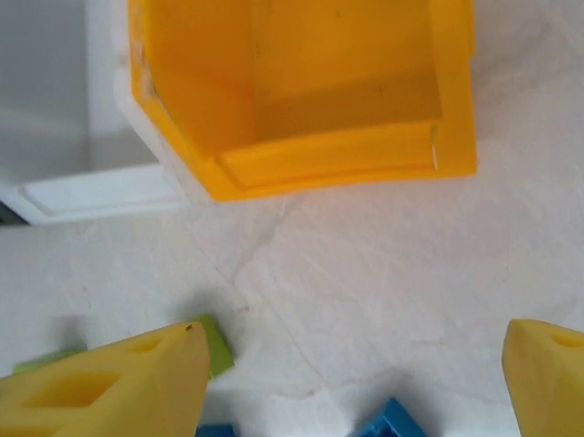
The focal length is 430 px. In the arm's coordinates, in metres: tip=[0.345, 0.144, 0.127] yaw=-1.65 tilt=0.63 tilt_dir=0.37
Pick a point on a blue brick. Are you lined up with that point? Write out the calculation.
Blue brick: pixel (392, 426)
Spot straight below the gripper: (427, 278)
Error right in the image: about -0.013 m
Error up in the image: about -0.060 m
Image right, in the arm's axes = (cos(yaw), sin(yaw)) = (cos(-1.65), sin(-1.65)) = (-0.079, -0.997)
Image up, in the arm's axes = (-sin(yaw), cos(yaw)) = (0.997, -0.079)
Move = error right * image right + error up * image up = -0.013 * (-0.079, -0.997) + (-0.060) * (0.997, -0.079) = (-0.059, 0.018) m
Target = tip + move = (0.345, 0.144) + (-0.059, 0.018) = (0.286, 0.162) m
Length of the move = sqrt((-0.059)^2 + 0.018^2) = 0.062 m
Lined up (within 0.02 m)? 0.062 >= 0.02, so no
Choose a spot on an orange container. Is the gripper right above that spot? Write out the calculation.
Orange container: pixel (292, 72)
Spot straight below the gripper: (427, 278)
Error right in the image: about -0.065 m
Error up in the image: about 0.104 m
Image right, in the arm's axes = (cos(yaw), sin(yaw)) = (cos(-1.65), sin(-1.65)) = (-0.079, -0.997)
Image up, in the arm's axes = (-sin(yaw), cos(yaw)) = (0.997, -0.079)
Move = error right * image right + error up * image up = -0.065 * (-0.079, -0.997) + 0.104 * (0.997, -0.079) = (0.109, 0.057) m
Target = tip + move = (0.345, 0.144) + (0.109, 0.057) = (0.454, 0.201) m
Length of the move = sqrt(0.109^2 + 0.057^2) = 0.123 m
Lined up (within 0.02 m)? 0.123 >= 0.02, so no
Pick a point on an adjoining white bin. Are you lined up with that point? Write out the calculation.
Adjoining white bin: pixel (74, 160)
Spot straight below the gripper: (427, 278)
Error right in the image: about -0.199 m
Error up in the image: about 0.063 m
Image right, in the arm's axes = (cos(yaw), sin(yaw)) = (cos(-1.65), sin(-1.65)) = (-0.079, -0.997)
Image up, in the arm's axes = (-sin(yaw), cos(yaw)) = (0.997, -0.079)
Move = error right * image right + error up * image up = -0.199 * (-0.079, -0.997) + 0.063 * (0.997, -0.079) = (0.079, 0.193) m
Target = tip + move = (0.345, 0.144) + (0.079, 0.193) = (0.424, 0.337) m
Length of the move = sqrt(0.079^2 + 0.193^2) = 0.209 m
Lined up (within 0.02 m)? 0.209 >= 0.02, so no
